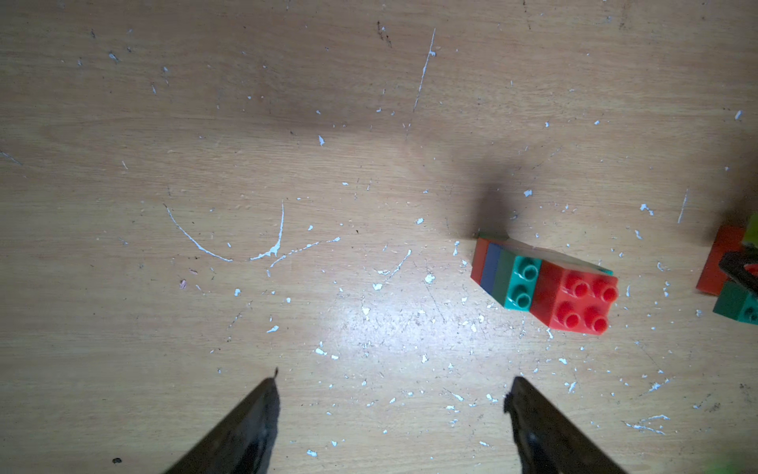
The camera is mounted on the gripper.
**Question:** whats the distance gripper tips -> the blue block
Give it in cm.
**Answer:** Around 12.3 cm to the blue block.

